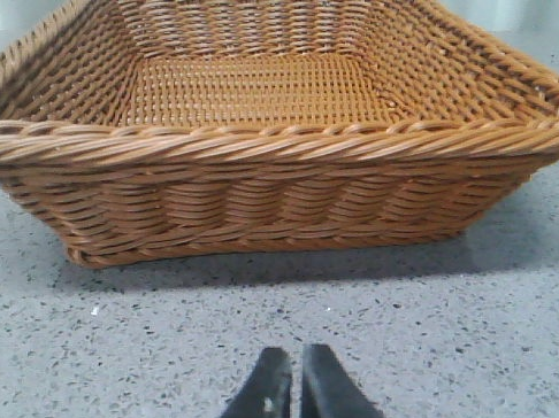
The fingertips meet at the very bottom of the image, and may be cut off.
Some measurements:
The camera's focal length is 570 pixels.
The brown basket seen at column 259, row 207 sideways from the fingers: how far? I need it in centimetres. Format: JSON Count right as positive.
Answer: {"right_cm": -1.1}
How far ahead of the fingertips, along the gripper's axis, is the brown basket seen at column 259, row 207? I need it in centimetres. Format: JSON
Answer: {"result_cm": 11.0}
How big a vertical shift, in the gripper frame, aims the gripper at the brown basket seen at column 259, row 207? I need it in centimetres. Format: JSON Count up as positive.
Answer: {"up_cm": 1.3}
